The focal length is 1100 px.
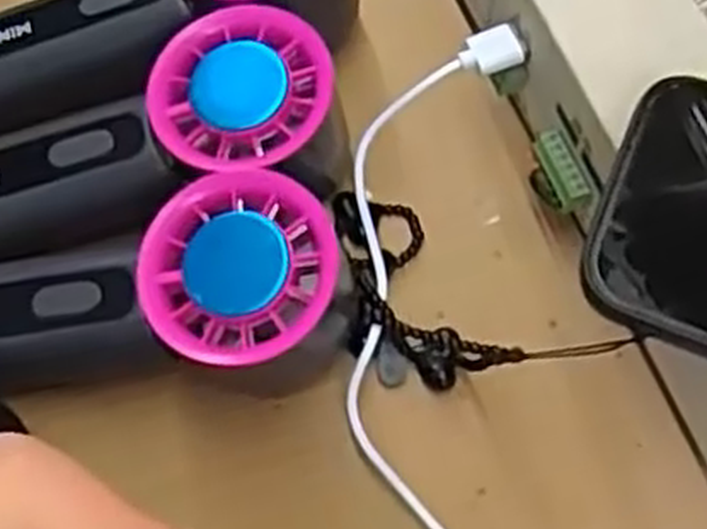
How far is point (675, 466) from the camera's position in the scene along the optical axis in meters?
0.33

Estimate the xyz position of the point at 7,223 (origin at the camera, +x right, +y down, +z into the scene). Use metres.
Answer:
(-0.108, -0.013, 0.341)

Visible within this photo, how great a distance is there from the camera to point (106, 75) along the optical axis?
14.35 inches

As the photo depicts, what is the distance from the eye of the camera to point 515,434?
13.25 inches

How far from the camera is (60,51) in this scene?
1.187 ft

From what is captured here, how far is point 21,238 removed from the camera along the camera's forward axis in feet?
1.12

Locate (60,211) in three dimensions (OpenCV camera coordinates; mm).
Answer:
(-91, -17, 341)

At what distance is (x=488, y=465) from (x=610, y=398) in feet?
0.14

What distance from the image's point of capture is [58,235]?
0.34 metres

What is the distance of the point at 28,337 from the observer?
1.061ft

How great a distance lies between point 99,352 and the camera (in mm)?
327

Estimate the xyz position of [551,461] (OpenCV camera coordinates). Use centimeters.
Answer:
(5.9, 5.8, 33.3)

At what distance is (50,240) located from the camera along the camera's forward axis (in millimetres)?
339
